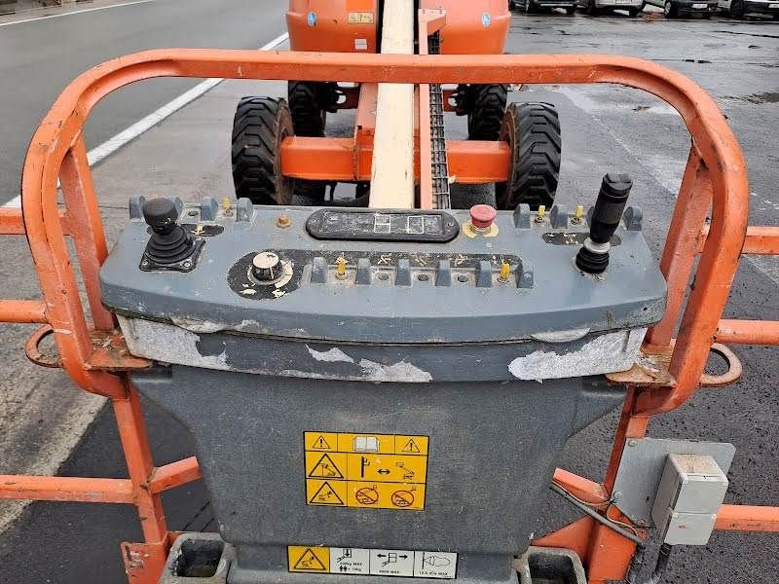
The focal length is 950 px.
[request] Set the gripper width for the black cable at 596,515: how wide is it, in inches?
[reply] 0.4 in
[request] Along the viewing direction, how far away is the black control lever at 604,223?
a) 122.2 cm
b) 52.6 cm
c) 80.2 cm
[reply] a
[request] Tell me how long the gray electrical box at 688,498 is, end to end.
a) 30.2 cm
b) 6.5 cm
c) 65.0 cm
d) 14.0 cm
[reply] d
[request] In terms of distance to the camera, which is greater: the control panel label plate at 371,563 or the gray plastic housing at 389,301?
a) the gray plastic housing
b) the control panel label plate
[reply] b
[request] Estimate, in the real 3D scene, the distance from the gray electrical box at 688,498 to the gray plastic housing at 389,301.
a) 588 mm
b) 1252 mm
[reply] a
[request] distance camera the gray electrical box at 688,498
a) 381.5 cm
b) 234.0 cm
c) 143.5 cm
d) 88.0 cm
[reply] c
